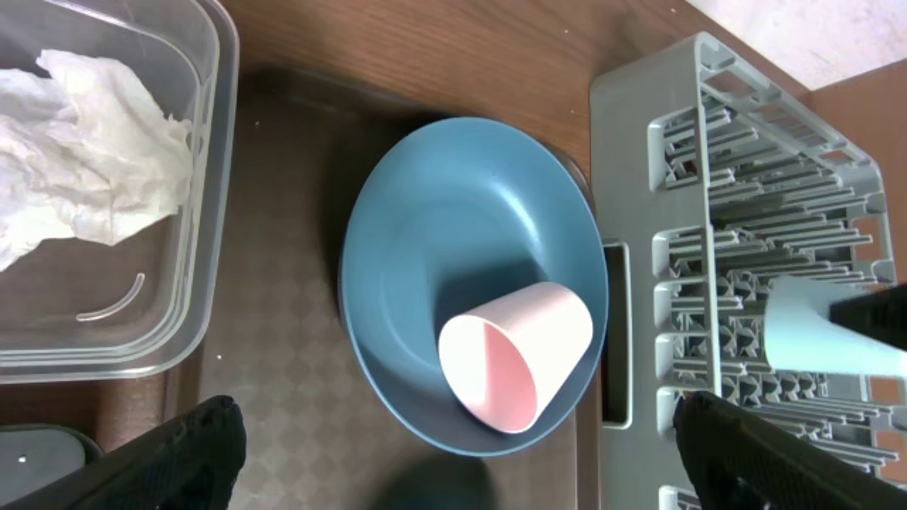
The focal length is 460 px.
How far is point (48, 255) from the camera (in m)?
0.197
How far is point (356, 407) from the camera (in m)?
0.268
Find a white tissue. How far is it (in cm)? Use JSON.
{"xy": [95, 156], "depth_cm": 16.2}
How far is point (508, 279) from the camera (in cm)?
34.3
